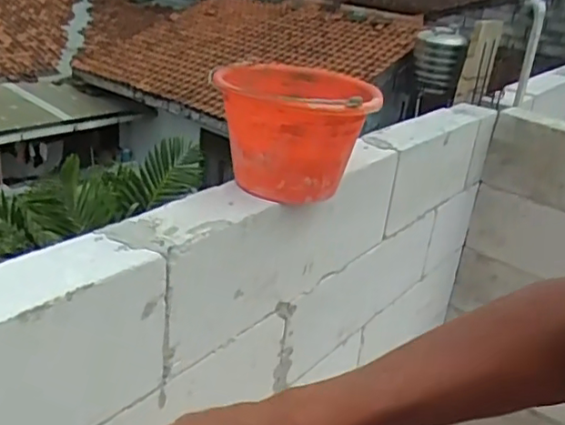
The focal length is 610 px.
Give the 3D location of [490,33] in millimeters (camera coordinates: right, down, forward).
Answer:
(501, -431, 1456)

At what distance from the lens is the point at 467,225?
155.2cm

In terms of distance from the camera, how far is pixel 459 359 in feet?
1.236

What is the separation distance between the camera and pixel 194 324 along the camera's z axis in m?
0.797

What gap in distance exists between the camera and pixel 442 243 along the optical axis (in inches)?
58.80

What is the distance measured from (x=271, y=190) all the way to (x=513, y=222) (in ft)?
2.826

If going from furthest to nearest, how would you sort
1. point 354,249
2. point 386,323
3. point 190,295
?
point 386,323 > point 354,249 > point 190,295

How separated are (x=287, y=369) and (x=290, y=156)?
1.391ft

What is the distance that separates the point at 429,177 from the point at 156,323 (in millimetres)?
751

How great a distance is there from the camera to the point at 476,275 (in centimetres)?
159.2

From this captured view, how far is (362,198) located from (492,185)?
1.875ft

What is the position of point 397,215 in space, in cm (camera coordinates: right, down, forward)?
(23.3, 0.6, 123.2)

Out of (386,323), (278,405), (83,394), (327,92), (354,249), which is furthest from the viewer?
(386,323)

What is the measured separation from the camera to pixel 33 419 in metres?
0.636

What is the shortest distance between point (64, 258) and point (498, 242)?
113.9 cm

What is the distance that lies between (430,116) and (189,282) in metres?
0.794

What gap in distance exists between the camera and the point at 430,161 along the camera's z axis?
1.255m

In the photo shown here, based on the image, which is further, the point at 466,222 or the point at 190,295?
the point at 466,222

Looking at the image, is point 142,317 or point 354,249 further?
point 354,249

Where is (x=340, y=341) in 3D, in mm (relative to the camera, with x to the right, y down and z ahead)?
(116, 257, 1205)

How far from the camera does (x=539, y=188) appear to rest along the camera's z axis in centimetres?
145.8

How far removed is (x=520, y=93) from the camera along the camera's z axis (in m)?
1.555
